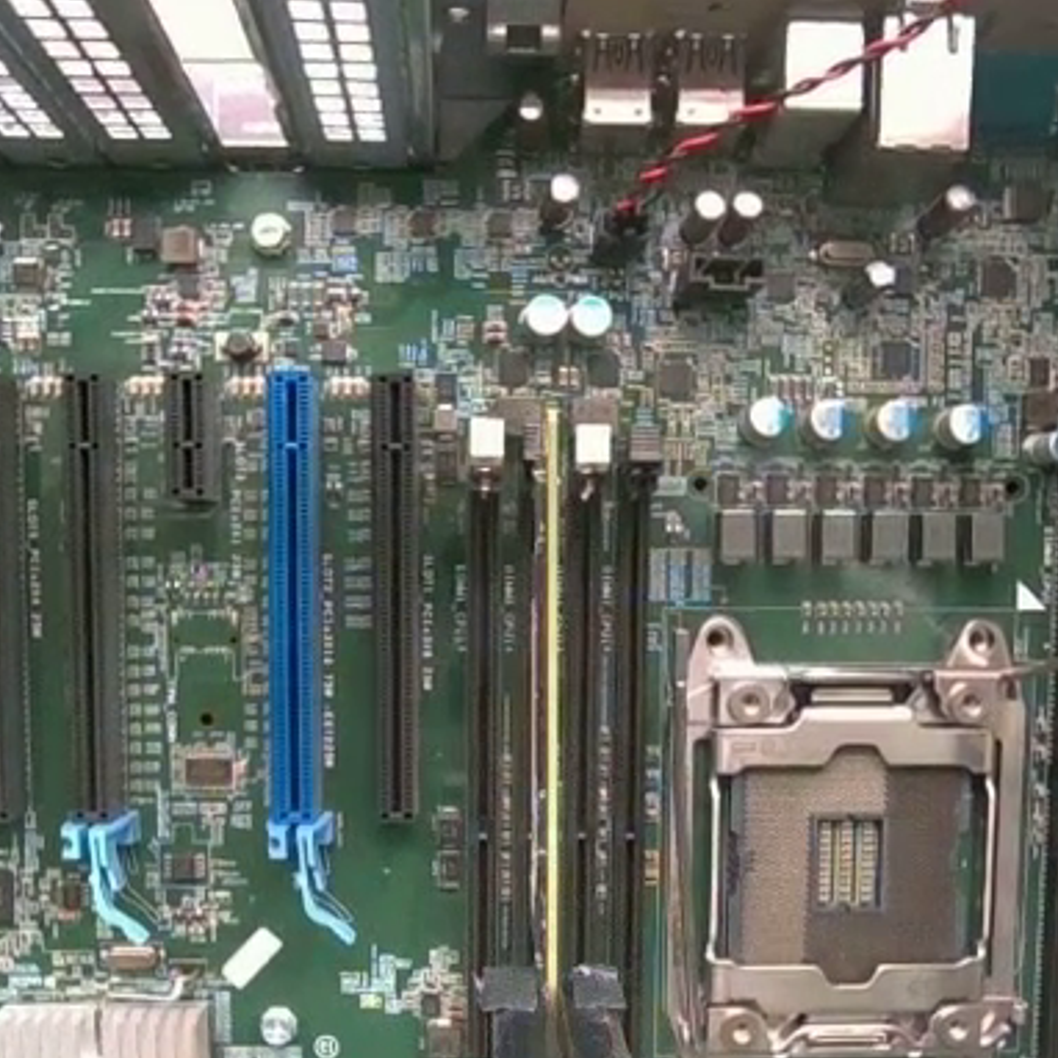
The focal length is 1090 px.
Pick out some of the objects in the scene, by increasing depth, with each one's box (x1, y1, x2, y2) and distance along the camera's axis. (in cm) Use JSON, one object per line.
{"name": "black memory slot", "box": [64, 377, 125, 814], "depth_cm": 21.6}
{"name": "black expansion slot", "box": [163, 371, 224, 507], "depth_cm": 21.6}
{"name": "blue expansion slot", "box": [266, 368, 355, 944], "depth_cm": 21.7}
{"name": "black expansion slot", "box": [371, 374, 424, 823], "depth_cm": 22.3}
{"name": "black memory slot", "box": [465, 482, 501, 1055], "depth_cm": 22.6}
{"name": "black memory slot", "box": [607, 465, 654, 1044], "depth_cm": 22.7}
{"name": "black memory slot", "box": [557, 476, 612, 964], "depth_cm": 23.1}
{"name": "black memory slot", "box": [499, 457, 543, 964], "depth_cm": 23.2}

